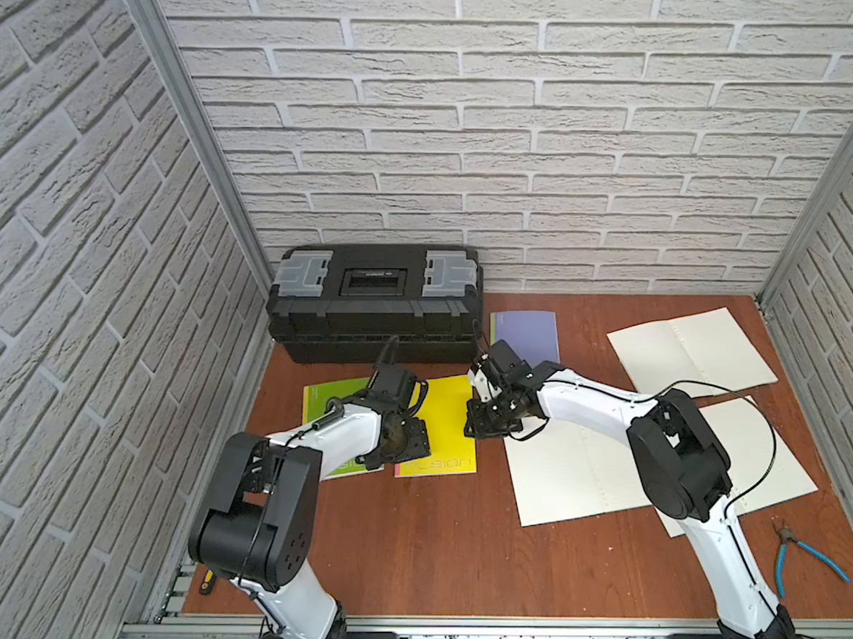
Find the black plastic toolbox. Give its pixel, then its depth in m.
(335, 303), 0.971 m
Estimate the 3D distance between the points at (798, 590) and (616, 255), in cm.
73.1
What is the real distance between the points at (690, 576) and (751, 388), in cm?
42.4
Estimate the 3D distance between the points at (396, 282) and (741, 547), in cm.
71.4
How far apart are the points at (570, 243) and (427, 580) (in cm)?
74.7
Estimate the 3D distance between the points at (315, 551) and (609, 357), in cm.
68.1
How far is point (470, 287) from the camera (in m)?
1.00
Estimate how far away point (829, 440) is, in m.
1.05
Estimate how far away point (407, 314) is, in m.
0.97
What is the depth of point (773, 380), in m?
1.08
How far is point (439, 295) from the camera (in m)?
0.99
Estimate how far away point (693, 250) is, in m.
1.18
